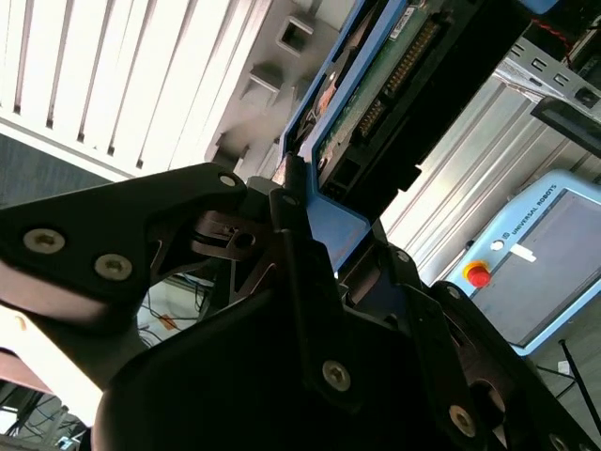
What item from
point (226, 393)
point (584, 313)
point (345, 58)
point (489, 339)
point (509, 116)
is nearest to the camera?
point (226, 393)

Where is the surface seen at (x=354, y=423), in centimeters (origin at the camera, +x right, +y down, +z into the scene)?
(1.0, 3.6, 6.6)

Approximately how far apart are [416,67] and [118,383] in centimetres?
11.2

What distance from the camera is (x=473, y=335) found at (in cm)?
10.6

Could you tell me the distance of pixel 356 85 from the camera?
14.0cm

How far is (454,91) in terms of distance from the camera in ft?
0.37

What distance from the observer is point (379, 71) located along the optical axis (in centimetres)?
12.5

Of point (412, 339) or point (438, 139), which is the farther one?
point (438, 139)

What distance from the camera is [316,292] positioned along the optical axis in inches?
3.24

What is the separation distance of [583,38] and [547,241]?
10.18 inches

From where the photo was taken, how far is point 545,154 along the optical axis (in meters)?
0.48

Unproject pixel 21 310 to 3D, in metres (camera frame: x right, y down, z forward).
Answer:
(-0.049, 0.015, 0.065)

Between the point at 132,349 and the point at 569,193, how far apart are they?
55.6 cm

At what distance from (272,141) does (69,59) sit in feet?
0.84

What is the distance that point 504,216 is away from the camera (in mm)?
485

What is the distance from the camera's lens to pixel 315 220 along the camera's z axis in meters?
0.13

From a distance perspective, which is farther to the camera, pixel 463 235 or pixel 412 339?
pixel 463 235

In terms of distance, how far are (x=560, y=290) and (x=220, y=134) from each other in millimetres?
552

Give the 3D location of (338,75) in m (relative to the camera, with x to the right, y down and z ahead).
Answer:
(0.019, -0.072, 0.180)

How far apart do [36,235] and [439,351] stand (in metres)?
0.09

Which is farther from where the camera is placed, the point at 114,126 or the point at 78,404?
the point at 114,126

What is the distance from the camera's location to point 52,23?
41.3 centimetres

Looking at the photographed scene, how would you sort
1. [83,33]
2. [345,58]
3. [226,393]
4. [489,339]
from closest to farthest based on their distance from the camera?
[226,393], [489,339], [345,58], [83,33]
